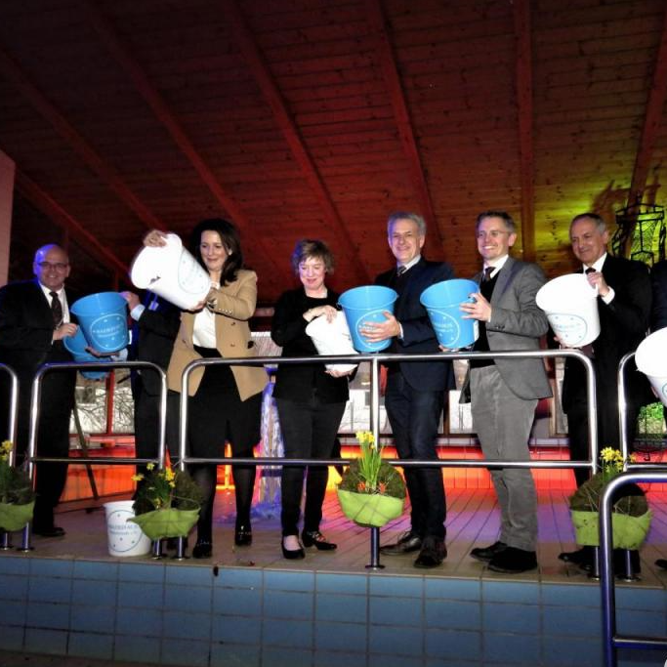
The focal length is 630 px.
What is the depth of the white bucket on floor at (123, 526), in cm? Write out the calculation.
Edge pixels: (127, 500), (127, 557)
Real size ~ 27.6 cm
Size in pixels = 557 - 500 = 57 px
Depth = focal length * real size / size in pixels = 630 * 27.6 / 57 = 305.1 cm
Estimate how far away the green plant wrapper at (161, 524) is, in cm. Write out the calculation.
Edge pixels: (131, 520), (199, 513)
Real size ~ 30.8 cm
Size in pixels = sqrt((199 - 131)**2 + (520 - 513)**2) = 68 px
Depth = focal length * real size / size in pixels = 630 * 30.8 / 68 = 285.4 cm
